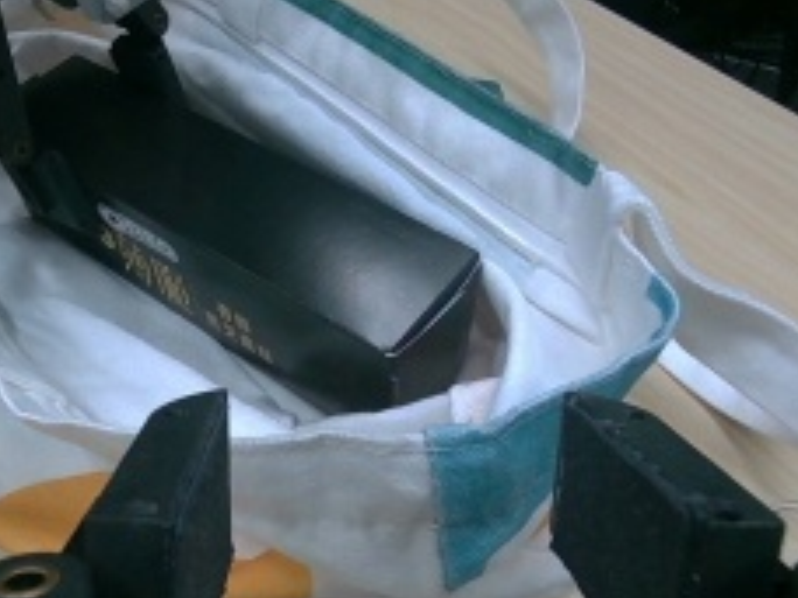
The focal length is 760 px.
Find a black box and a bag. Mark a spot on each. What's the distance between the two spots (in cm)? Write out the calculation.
Black box: at (316, 278), depth ~ 22.8 cm
Bag: at (362, 512), depth ~ 15.0 cm
Gap in the image plane ~ 6.0 cm
Depth gap = 22.8 - 15.0 = 7.8 cm
Distance = sqrt(gap in the image plane**2 + depth gap**2) = sqrt(6.0**2 + 7.8**2) = 9.8 cm
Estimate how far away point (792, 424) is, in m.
0.218
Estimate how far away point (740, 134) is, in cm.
39.5
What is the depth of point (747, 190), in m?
0.367
